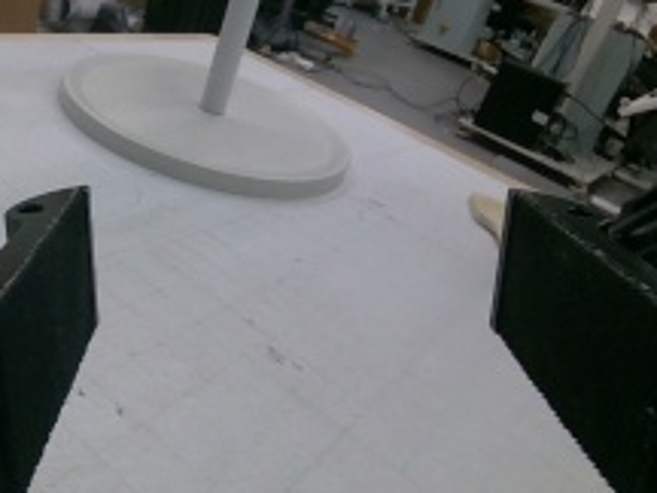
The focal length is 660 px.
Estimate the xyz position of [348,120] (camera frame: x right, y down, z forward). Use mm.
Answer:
(16, -114, 599)

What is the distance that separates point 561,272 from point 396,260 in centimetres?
29.0

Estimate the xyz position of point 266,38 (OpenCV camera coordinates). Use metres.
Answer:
(-0.328, -1.087, 3.374)

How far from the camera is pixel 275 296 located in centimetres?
30.6

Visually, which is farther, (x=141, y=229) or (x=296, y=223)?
(x=296, y=223)

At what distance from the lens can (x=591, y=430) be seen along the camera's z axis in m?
0.090

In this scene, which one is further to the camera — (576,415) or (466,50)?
(466,50)

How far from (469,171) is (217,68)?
252mm

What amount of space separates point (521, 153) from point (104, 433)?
3.111 m

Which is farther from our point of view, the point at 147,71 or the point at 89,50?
the point at 89,50

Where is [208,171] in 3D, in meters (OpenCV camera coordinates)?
(-0.069, -0.043, 0.373)

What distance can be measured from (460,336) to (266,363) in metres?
0.116

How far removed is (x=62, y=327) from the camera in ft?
0.287

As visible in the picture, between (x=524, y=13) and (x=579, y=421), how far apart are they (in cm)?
465.0

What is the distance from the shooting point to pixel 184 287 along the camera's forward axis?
0.934ft

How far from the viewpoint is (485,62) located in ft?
13.622

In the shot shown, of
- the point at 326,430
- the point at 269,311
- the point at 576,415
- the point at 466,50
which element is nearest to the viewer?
the point at 576,415

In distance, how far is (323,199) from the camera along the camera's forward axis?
1.389 feet

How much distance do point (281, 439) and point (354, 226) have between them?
0.629 feet

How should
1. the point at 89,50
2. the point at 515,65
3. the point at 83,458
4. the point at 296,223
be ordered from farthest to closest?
the point at 515,65 > the point at 89,50 > the point at 296,223 > the point at 83,458

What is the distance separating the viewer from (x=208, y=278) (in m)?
0.298

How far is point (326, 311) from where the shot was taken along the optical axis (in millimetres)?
312

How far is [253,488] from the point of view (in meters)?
0.209
